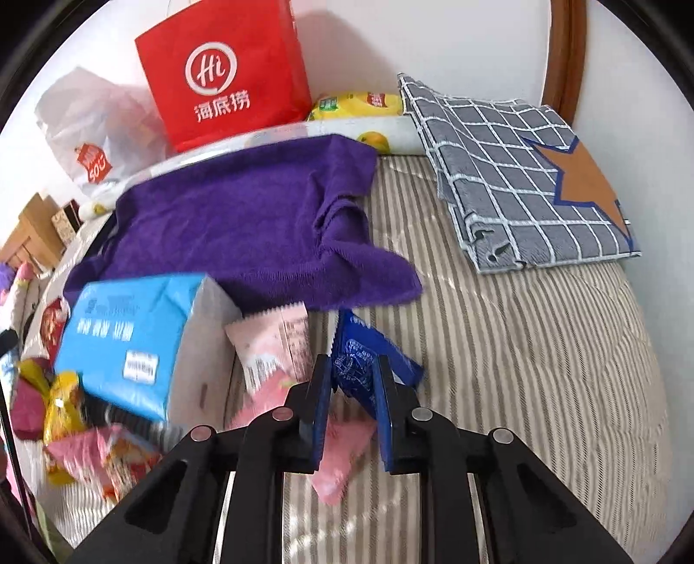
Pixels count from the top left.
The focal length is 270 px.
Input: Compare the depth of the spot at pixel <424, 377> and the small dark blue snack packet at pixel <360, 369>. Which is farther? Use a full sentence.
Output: Of the spot at pixel <424, 377> and the small dark blue snack packet at pixel <360, 369>, the one sitting further away is the spot at pixel <424, 377>.
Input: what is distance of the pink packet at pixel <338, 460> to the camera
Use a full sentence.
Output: The camera sees the pink packet at pixel <338, 460> at a depth of 12 centimetres.
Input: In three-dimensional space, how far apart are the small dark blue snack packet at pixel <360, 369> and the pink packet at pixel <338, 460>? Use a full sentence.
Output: The distance separating the small dark blue snack packet at pixel <360, 369> and the pink packet at pixel <338, 460> is roughly 5 centimetres.
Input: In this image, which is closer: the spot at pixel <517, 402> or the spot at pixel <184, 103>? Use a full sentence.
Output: Between the spot at pixel <517, 402> and the spot at pixel <184, 103>, the one closer to the camera is the spot at pixel <517, 402>.
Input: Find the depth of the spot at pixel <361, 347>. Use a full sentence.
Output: The z-distance from the camera to the spot at pixel <361, 347> is 13 centimetres.
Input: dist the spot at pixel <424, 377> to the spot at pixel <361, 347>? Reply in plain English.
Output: Straight-line distance, the spot at pixel <424, 377> to the spot at pixel <361, 347>: 5 centimetres.
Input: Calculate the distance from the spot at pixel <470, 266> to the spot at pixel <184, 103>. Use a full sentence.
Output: The 3D distance between the spot at pixel <470, 266> and the spot at pixel <184, 103> comes to 43 centimetres.
